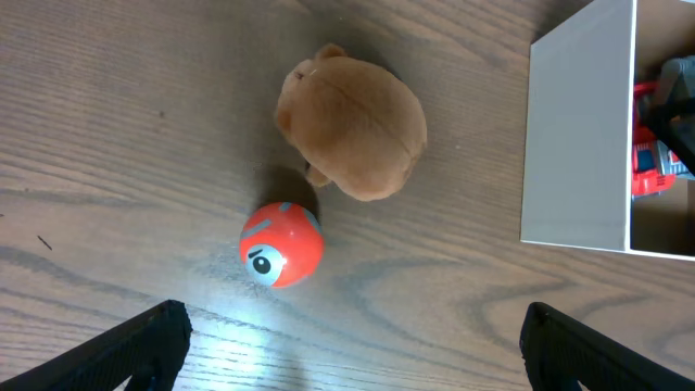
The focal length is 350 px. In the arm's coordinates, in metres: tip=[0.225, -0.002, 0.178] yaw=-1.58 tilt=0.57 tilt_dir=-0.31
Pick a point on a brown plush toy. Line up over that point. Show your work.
Brown plush toy: pixel (351, 115)
Going straight down, the gripper lands at: (308, 264)
Gap right in the picture: about 0.022 m
Gap up in the picture: about 0.093 m
Picture right, in the arm's axes = (cos(yaw), sin(yaw)) = (cos(-1.58), sin(-1.58)) = (-0.009, -1.000)
Picture up, in the arm's axes = (-sin(yaw), cos(yaw)) = (1.000, -0.009)
Move = gap right * picture right + gap up * picture up = 0.022 * (-0.009, -1.000) + 0.093 * (1.000, -0.009) = (0.093, -0.023) m
Target = tip + move = (0.225, -0.002) + (0.093, -0.023) = (0.318, -0.025) m
Distance to move = sqrt(0.093^2 + (-0.023)^2) = 0.096 m
Lined up before moving (within 0.02 m)? 0.096 >= 0.02, so no
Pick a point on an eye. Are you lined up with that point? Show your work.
Eye: pixel (264, 256)
Going straight down, the gripper lands at: (308, 264)
Gap right in the picture: about -0.028 m
Gap up in the picture: about 0.006 m
Picture right, in the arm's axes = (cos(yaw), sin(yaw)) = (cos(-1.58), sin(-1.58)) = (-0.009, -1.000)
Picture up, in the arm's axes = (-sin(yaw), cos(yaw)) = (1.000, -0.009)
Move = gap right * picture right + gap up * picture up = -0.028 * (-0.009, -1.000) + 0.006 * (1.000, -0.009) = (0.006, 0.028) m
Target = tip + move = (0.225, -0.002) + (0.006, 0.028) = (0.231, 0.026) m
Distance to move = sqrt(0.006^2 + 0.028^2) = 0.029 m
Lined up (within 0.02 m)? 0.029 >= 0.02, so no
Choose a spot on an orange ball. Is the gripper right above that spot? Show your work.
Orange ball: pixel (280, 243)
Going straight down, the gripper lands at: (308, 264)
Gap right in the picture: about -0.018 m
Gap up in the picture: about 0.014 m
Picture right, in the arm's axes = (cos(yaw), sin(yaw)) = (cos(-1.58), sin(-1.58)) = (-0.009, -1.000)
Picture up, in the arm's axes = (-sin(yaw), cos(yaw)) = (1.000, -0.009)
Move = gap right * picture right + gap up * picture up = -0.018 * (-0.009, -1.000) + 0.014 * (1.000, -0.009) = (0.014, 0.018) m
Target = tip + move = (0.225, -0.002) + (0.014, 0.018) = (0.239, 0.016) m
Distance to move = sqrt(0.014^2 + 0.018^2) = 0.023 m
Lined up (within 0.02 m)? 0.023 >= 0.02, so no
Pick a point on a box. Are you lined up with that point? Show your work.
Box: pixel (606, 49)
Going straight down, the gripper lands at: (308, 264)
Gap right in the picture: about 0.198 m
Gap up in the picture: about 0.149 m
Picture right, in the arm's axes = (cos(yaw), sin(yaw)) = (cos(-1.58), sin(-1.58)) = (-0.009, -1.000)
Picture up, in the arm's axes = (-sin(yaw), cos(yaw)) = (1.000, -0.009)
Move = gap right * picture right + gap up * picture up = 0.198 * (-0.009, -1.000) + 0.149 * (1.000, -0.009) = (0.147, -0.199) m
Target = tip + move = (0.225, -0.002) + (0.147, -0.199) = (0.372, -0.201) m
Distance to move = sqrt(0.147^2 + (-0.199)^2) = 0.247 m
Lined up (within 0.02 m)? 0.247 >= 0.02, so no
